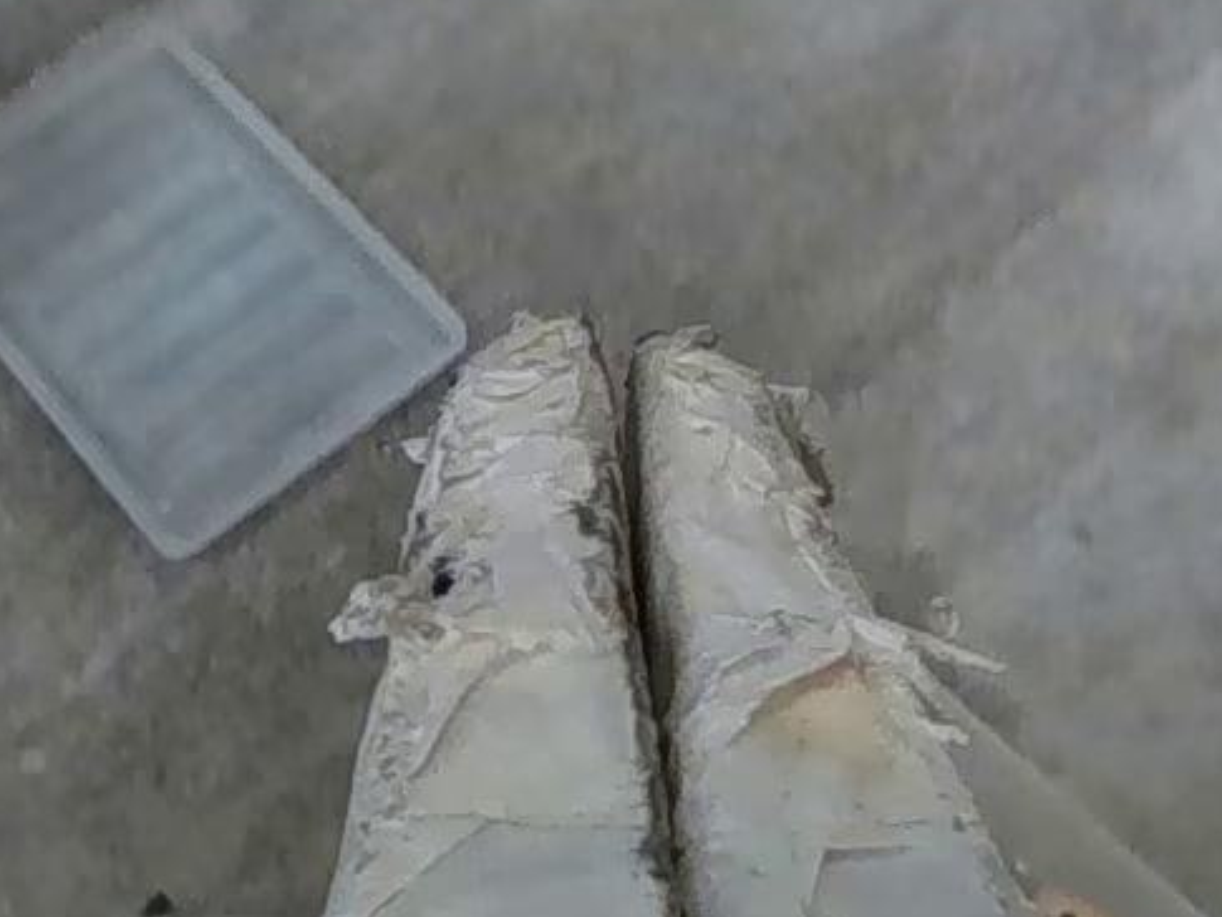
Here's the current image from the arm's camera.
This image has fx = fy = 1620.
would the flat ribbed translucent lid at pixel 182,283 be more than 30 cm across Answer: no
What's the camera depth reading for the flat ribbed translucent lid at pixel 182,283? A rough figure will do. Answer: roughly 82 cm
